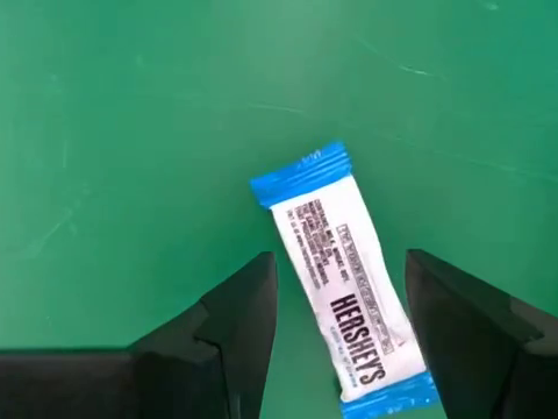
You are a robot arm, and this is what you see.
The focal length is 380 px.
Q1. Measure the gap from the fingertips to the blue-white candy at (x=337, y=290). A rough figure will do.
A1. The fingertips are 2 centimeters from the blue-white candy at (x=337, y=290).

